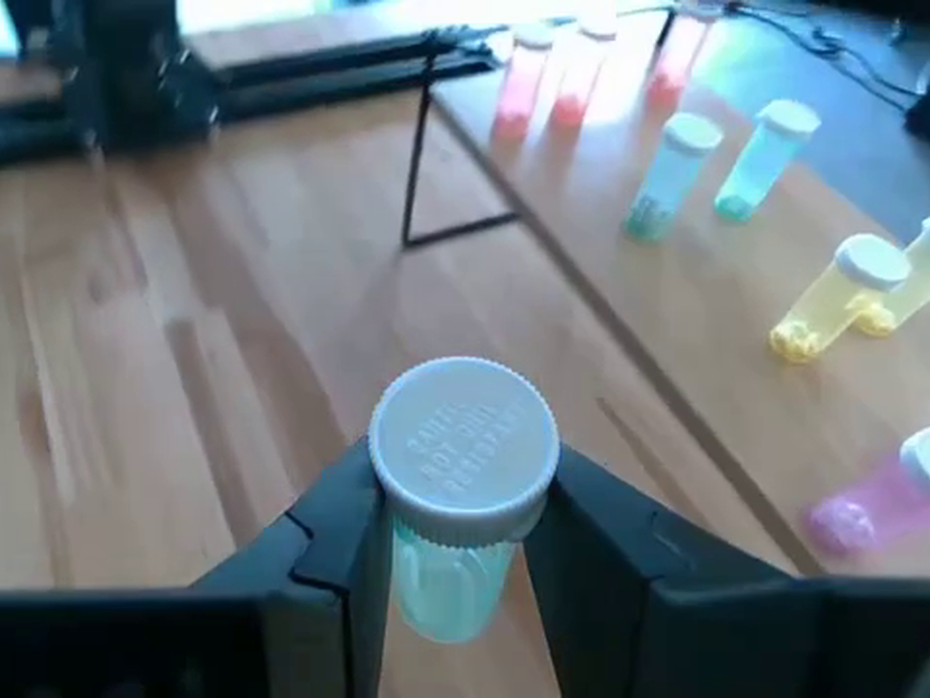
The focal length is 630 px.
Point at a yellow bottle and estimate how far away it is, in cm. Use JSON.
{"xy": [867, 270], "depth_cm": 25.2}
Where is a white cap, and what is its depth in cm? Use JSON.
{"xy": [462, 423], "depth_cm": 9.2}
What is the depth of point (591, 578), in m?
0.07
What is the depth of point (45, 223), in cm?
50.8
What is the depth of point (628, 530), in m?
0.07
